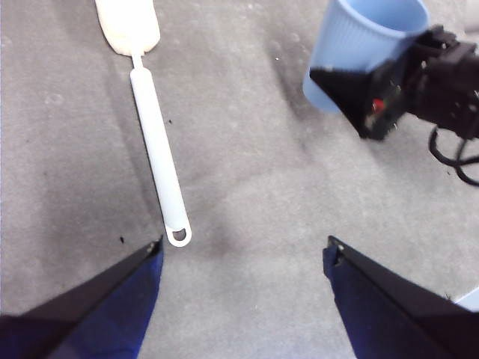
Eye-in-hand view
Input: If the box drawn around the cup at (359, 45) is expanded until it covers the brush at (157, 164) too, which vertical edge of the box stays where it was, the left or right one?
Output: Right.
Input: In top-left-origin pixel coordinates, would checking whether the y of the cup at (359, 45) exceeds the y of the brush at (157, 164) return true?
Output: No.
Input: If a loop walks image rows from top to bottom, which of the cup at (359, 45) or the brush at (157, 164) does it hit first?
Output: The cup.
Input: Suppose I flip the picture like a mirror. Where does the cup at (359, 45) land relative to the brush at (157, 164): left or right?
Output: Left.
